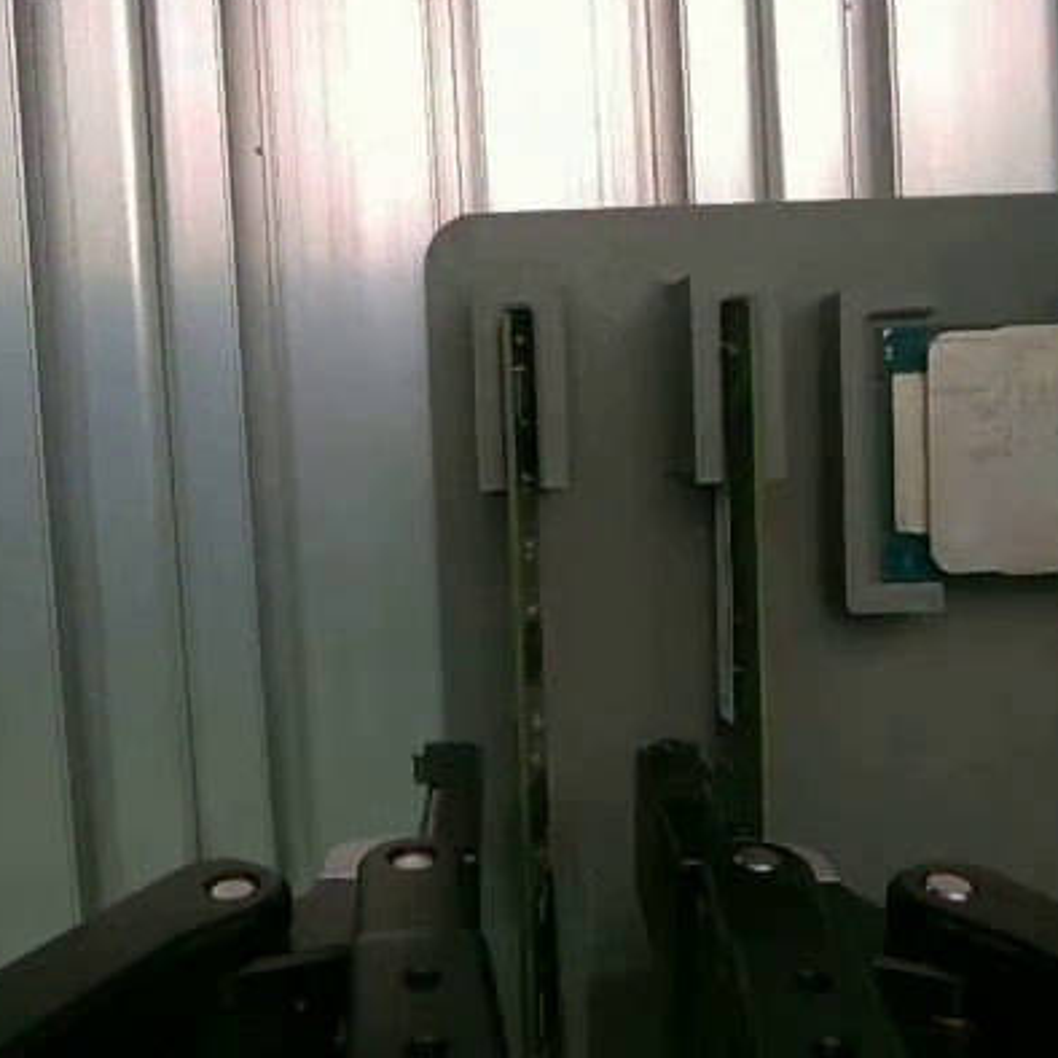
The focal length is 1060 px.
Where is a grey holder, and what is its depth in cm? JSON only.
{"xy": [927, 763], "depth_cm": 19.9}
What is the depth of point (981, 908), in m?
0.094
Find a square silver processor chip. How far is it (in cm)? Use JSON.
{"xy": [1035, 447], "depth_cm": 18.4}
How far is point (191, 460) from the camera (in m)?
0.205
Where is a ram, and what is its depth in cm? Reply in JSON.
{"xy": [519, 549], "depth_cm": 18.1}
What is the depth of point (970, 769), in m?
0.199
